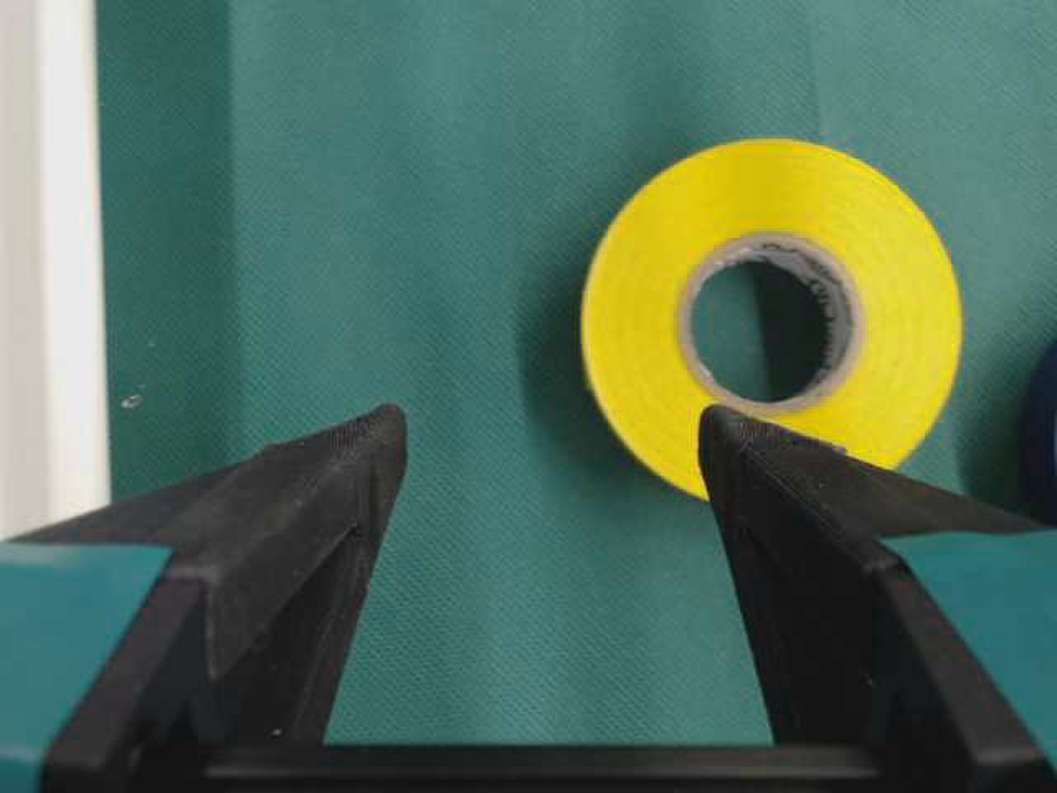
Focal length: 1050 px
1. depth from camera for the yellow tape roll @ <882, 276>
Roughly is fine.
Around 207 mm.
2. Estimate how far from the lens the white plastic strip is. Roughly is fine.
Around 186 mm.
